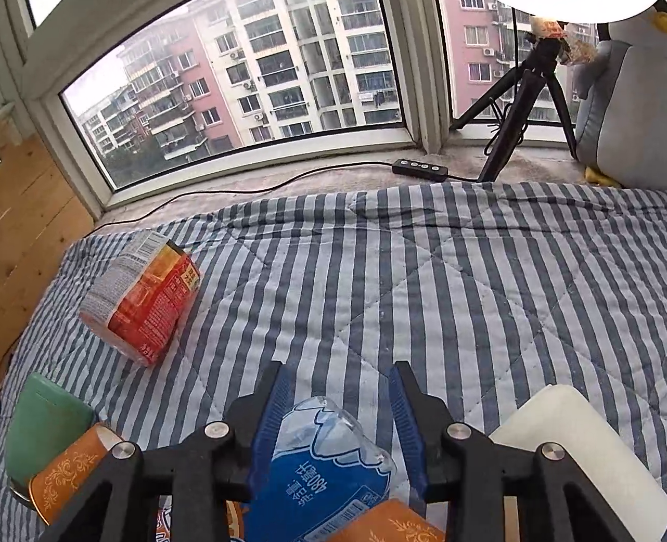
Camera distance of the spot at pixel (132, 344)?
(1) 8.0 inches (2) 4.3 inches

1

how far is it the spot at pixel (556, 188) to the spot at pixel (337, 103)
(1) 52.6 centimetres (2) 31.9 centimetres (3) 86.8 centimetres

2

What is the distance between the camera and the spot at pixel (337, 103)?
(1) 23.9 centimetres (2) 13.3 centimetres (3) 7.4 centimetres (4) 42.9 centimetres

4

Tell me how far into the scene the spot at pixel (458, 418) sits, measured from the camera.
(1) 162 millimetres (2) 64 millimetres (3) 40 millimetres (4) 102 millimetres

1

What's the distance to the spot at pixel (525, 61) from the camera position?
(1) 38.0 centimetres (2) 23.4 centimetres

2

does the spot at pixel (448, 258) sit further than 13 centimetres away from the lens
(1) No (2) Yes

2

